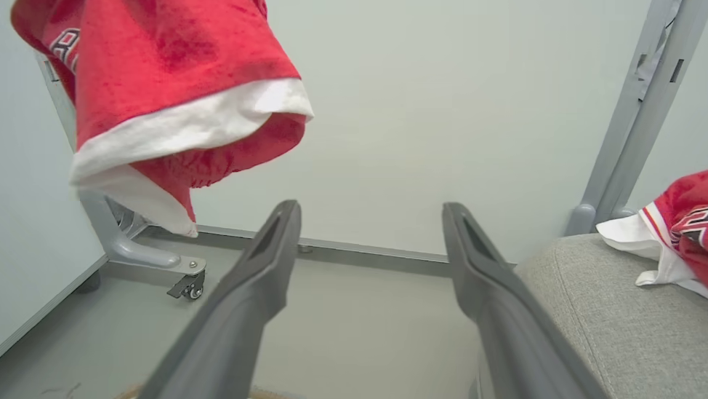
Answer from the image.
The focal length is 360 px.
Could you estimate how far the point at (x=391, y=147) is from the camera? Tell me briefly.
Around 0.662m.
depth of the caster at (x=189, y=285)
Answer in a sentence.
Its depth is about 0.730m.
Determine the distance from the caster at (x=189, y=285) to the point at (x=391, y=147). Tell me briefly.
Around 0.491m.
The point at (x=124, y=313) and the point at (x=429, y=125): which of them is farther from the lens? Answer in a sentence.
The point at (x=124, y=313) is further away.
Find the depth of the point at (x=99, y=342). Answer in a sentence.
It's 0.670m away.
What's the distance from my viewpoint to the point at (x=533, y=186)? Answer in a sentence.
It's 0.648m away.
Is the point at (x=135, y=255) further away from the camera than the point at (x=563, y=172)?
yes
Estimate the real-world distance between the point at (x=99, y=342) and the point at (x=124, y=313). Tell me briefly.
About 0.071m, straight-line.
